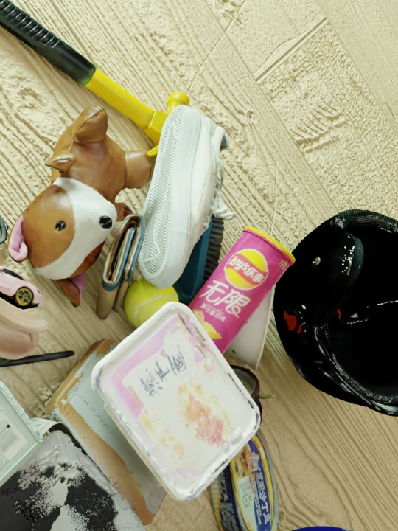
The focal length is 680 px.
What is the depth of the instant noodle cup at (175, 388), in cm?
71.4
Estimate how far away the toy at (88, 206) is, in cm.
74.9
